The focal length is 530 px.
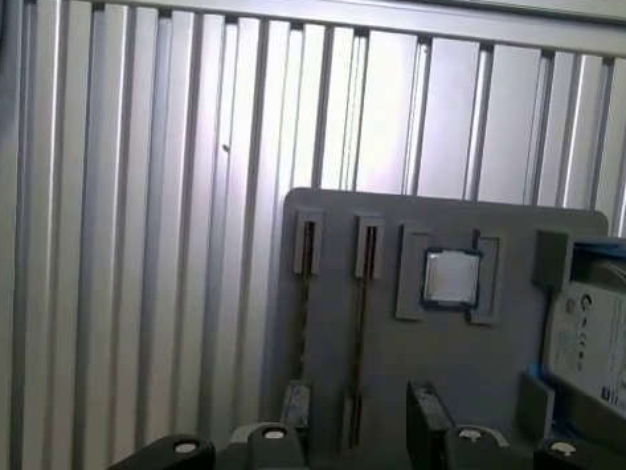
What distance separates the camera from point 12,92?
319 millimetres

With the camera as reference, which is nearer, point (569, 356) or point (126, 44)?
point (569, 356)

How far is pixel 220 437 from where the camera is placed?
1.108ft

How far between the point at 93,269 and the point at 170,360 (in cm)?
7.5

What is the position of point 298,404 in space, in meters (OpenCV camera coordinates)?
(-0.004, 0.046, 0.140)

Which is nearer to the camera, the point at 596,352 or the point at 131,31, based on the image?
the point at 596,352

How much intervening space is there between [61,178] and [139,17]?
10.8 centimetres

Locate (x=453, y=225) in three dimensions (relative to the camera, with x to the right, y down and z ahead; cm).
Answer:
(8.7, -0.6, 32.2)

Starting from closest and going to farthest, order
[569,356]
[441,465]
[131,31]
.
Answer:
[441,465] < [569,356] < [131,31]

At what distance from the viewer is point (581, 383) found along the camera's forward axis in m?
0.282

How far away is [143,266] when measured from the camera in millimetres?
328

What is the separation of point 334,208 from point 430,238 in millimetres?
62

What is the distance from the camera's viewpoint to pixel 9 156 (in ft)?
1.055

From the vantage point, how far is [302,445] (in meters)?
0.121

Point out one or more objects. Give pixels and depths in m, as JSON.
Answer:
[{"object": "ram", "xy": [357, 326], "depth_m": 0.322}]

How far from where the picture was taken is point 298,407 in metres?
0.138

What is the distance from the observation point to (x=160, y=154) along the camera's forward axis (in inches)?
12.79
